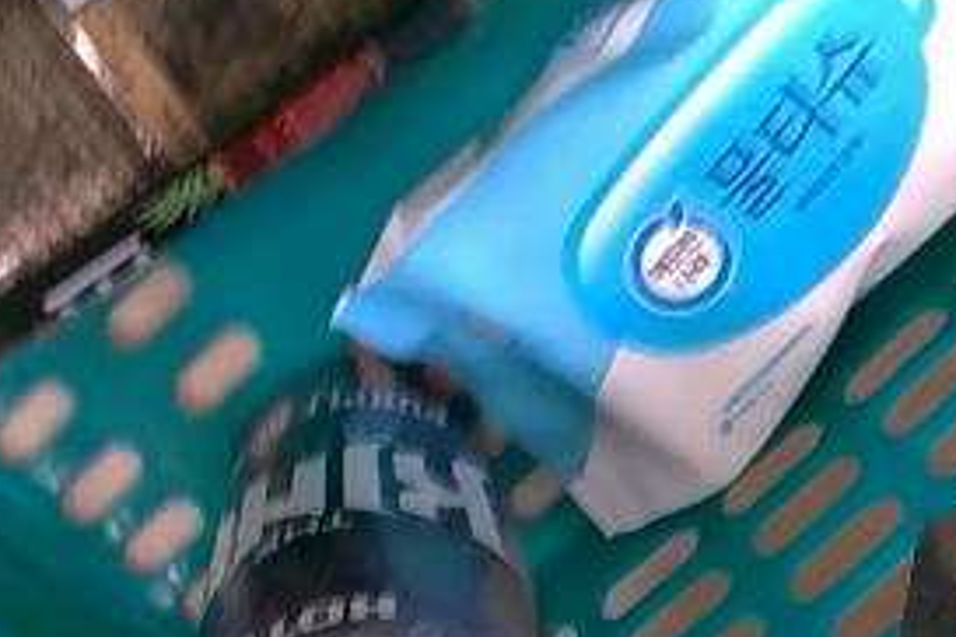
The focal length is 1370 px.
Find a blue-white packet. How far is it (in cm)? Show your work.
Pixel: (842, 29)
Edge pixels: (604, 9), (889, 268)
Span in the image = √((889 - 604)² + (268 - 9)²) = 385 px
Physical span ≈ 7.1 cm
Depth = focal length · physical span / span in the image = 1370 · 7.1 / 385 = 25.3 cm
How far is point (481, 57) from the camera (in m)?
0.284
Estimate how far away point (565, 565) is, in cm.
30.8
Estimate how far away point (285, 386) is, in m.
0.295
